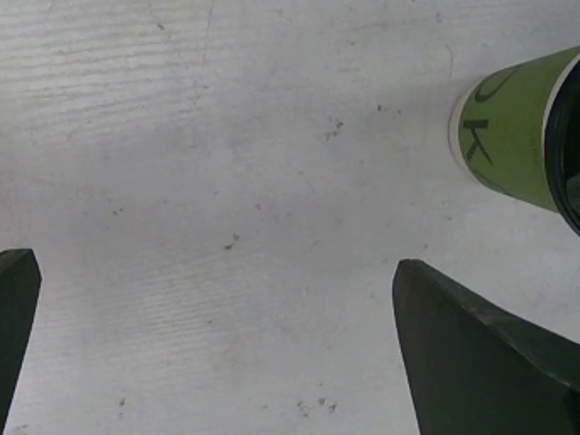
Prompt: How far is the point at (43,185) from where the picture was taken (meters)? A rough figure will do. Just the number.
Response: 0.32

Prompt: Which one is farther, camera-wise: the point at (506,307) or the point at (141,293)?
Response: point at (506,307)

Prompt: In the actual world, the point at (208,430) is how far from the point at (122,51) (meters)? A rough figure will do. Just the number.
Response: 0.20

